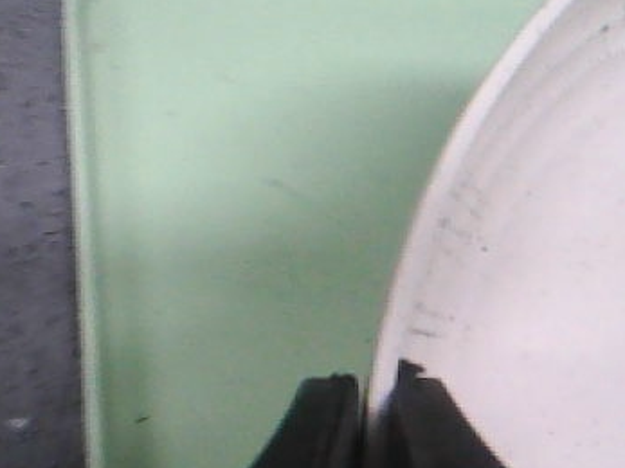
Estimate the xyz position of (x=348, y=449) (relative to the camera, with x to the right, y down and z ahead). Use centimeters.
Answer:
(0.4, 2.6, 10.8)

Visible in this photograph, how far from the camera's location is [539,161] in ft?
0.503

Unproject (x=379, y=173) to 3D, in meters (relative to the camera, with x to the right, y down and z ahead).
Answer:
(0.022, -0.020, 0.286)

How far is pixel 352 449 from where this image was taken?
0.109m

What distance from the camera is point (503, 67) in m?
0.124

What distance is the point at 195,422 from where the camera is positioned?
237 millimetres

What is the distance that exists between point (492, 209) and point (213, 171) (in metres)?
0.135

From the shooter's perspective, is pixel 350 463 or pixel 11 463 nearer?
pixel 350 463

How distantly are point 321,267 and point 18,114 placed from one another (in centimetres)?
9.7

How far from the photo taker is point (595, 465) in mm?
155

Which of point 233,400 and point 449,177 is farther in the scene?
point 233,400

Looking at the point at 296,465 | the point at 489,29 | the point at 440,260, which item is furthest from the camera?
the point at 489,29

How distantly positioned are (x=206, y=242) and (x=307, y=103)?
2.39 inches

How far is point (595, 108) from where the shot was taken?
0.521 ft

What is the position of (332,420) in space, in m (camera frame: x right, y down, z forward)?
(0.002, 0.022, 0.106)

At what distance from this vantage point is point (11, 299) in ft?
0.776

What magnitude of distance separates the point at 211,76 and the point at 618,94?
150 millimetres

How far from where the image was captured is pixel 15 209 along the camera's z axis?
0.807 feet

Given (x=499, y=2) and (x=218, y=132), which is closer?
(x=218, y=132)

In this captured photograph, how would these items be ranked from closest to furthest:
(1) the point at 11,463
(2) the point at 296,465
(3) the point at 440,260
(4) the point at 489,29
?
(2) the point at 296,465 < (3) the point at 440,260 < (1) the point at 11,463 < (4) the point at 489,29

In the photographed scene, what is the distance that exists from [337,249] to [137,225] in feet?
0.196

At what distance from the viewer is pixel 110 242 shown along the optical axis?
24.8 cm
